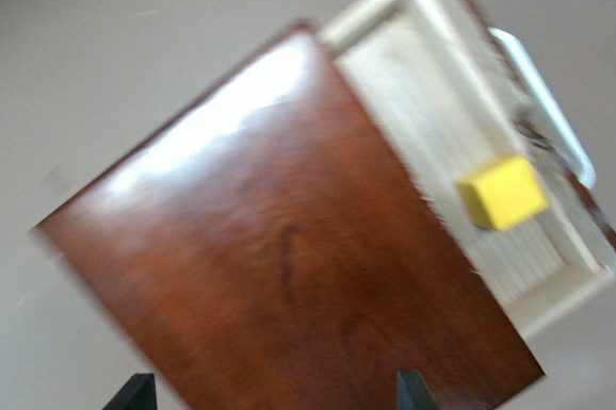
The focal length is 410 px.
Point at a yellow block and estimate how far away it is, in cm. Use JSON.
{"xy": [501, 194], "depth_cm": 42.1}
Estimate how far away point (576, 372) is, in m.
0.561
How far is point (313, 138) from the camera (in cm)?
30.0
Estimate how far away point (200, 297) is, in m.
0.320
